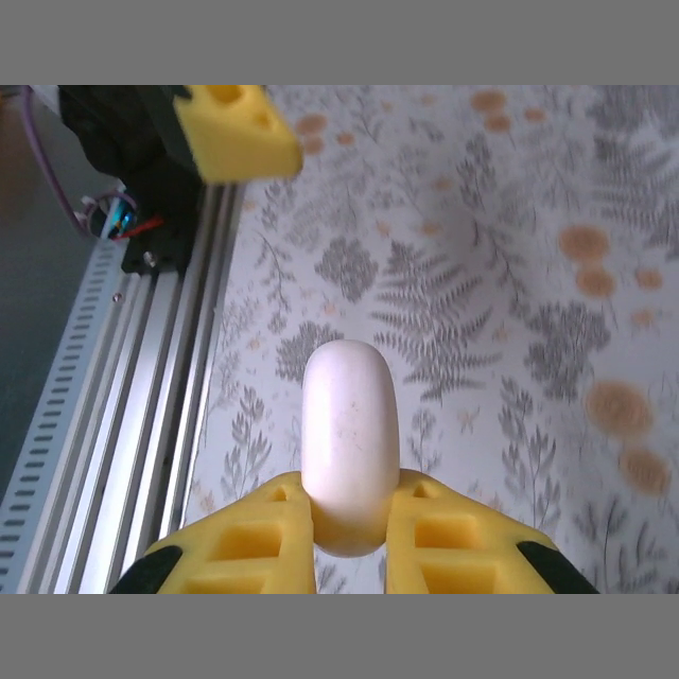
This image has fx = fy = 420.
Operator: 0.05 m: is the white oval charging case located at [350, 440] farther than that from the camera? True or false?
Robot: true
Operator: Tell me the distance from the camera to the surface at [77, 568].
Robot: 0.298 m
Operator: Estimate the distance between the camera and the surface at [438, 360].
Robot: 0.324 m
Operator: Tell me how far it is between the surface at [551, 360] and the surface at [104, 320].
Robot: 0.401 m
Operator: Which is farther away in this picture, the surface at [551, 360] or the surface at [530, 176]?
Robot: the surface at [530, 176]
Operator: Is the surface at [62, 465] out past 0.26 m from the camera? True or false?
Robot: true
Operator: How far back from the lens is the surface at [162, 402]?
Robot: 0.350 m
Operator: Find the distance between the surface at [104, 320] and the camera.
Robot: 0.401 m
